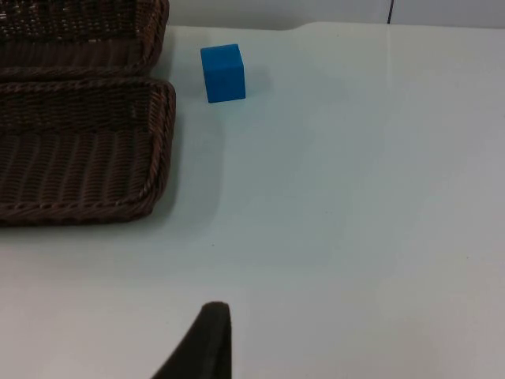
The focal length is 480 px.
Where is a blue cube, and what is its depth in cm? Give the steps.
Position in the image: (222, 73)
Edges: (220, 46), (227, 100)
Apparent span = sqrt((227 - 220)**2 + (100 - 46)**2) = 54 px
Real span ~ 6.7 cm
Depth = focal length * real span / apparent span = 480 * 6.7 / 54 = 59.6 cm
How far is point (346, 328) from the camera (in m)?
0.41
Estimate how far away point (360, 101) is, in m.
0.61
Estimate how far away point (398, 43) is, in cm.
68.7
